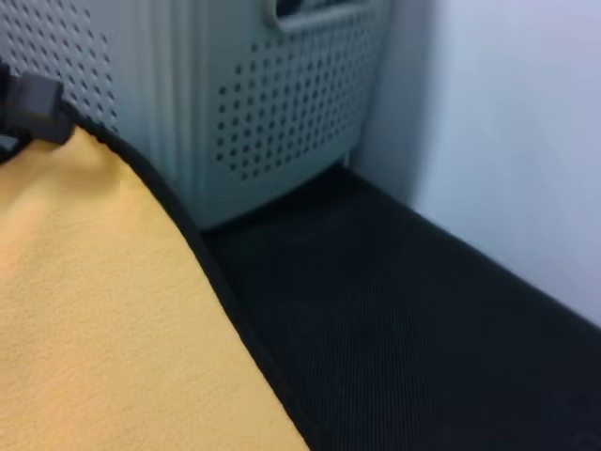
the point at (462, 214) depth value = 42 centimetres
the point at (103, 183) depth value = 30 centimetres
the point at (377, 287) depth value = 33 centimetres
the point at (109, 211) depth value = 29 centimetres
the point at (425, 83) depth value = 41 centimetres
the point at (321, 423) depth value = 25 centimetres
